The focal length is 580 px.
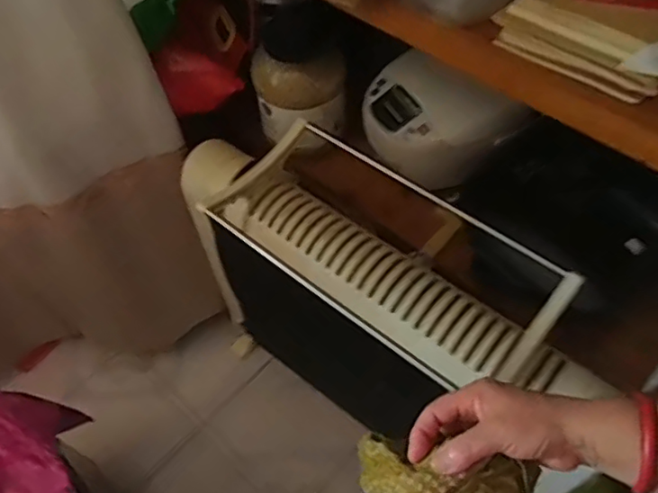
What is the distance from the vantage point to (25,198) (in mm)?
950

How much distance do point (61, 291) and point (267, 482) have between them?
0.577 m

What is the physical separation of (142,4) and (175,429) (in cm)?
83.8

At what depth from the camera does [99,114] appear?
89.3cm

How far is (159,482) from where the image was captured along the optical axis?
1.179m

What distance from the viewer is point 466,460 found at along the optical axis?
0.423 meters

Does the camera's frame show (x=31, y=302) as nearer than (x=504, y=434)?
No

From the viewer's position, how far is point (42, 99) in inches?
33.54

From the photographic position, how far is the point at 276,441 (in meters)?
1.269

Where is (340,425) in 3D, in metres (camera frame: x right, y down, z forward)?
(0.026, 0.394, 1.279)

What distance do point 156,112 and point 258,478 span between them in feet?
2.540

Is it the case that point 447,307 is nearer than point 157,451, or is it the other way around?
point 447,307

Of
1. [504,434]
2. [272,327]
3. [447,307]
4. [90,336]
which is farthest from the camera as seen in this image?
[90,336]

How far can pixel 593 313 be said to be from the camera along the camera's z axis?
0.923 m

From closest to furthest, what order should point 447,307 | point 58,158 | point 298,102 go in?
point 447,307 < point 58,158 < point 298,102

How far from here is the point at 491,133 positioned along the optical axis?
87.1 centimetres

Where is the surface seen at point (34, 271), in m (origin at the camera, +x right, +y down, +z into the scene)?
(-0.554, 0.047, 1.096)

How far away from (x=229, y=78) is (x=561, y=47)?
574 millimetres

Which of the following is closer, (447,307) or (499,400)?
(499,400)

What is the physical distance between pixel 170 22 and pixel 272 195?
1.122ft

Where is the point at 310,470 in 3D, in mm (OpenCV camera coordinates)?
(-40, 479, 1249)

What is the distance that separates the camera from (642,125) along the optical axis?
61.1 centimetres

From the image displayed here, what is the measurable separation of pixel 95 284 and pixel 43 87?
0.456m
